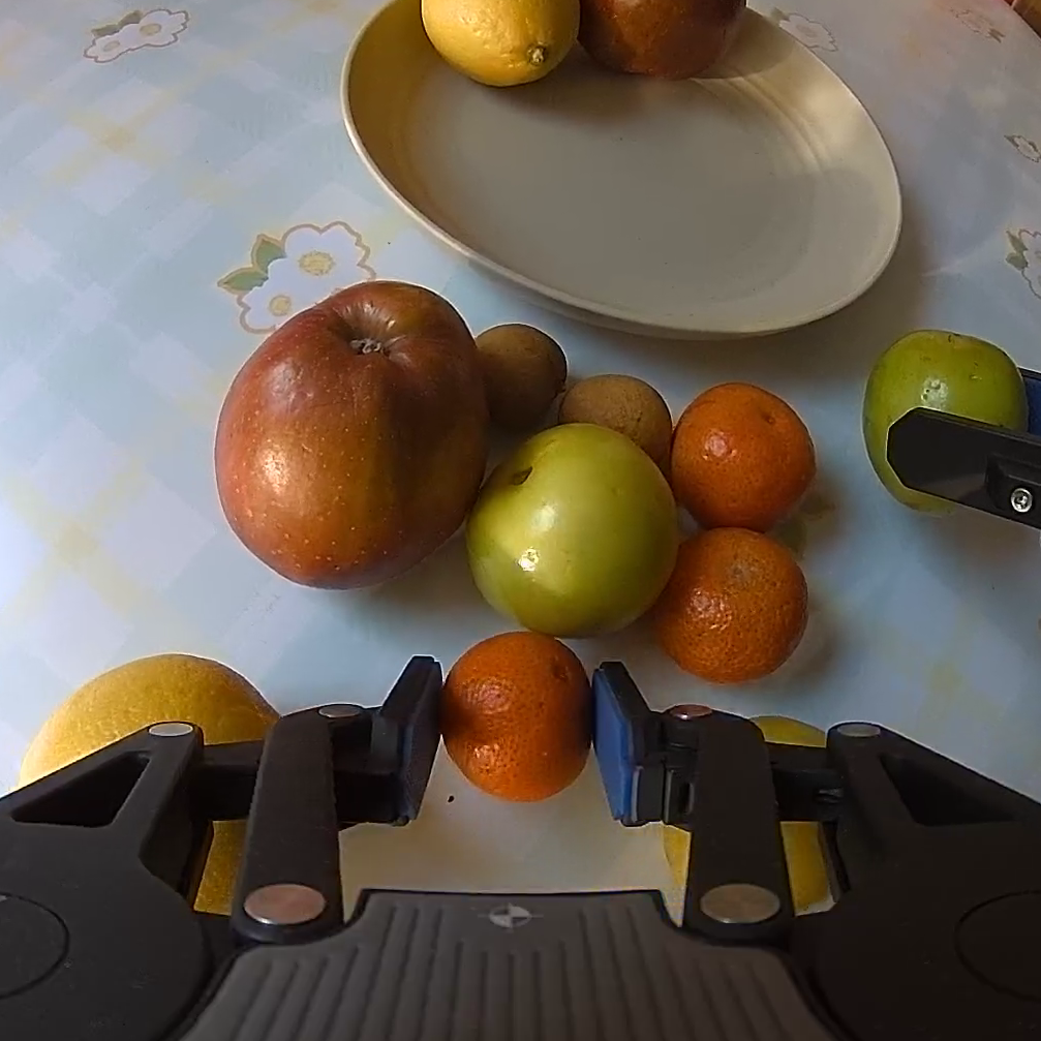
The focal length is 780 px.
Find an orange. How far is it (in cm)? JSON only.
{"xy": [518, 697], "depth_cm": 13.0}
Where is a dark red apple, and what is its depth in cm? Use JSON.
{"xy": [351, 431], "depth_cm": 13.1}
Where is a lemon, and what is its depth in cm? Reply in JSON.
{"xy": [501, 1], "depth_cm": 20.5}
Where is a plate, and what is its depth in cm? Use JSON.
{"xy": [736, 197], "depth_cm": 23.3}
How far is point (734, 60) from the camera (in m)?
0.26
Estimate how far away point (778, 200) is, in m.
0.23
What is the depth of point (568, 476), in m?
0.15
